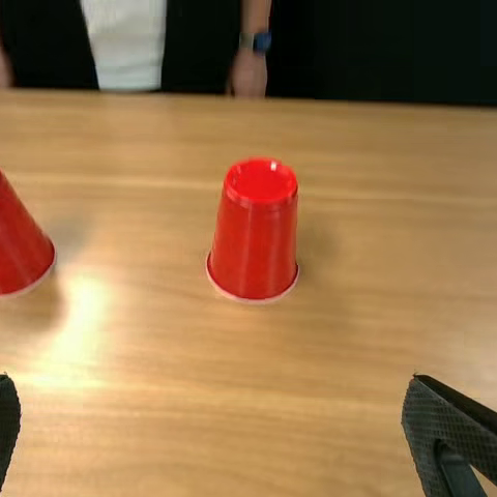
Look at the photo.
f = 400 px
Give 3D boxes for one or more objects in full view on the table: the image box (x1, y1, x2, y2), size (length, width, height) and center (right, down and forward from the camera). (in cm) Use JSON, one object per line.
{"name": "red plastic cup", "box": [207, 158, 298, 301], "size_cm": [7.5, 7.3, 11.1], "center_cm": [0.5, -0.8, 37.3]}

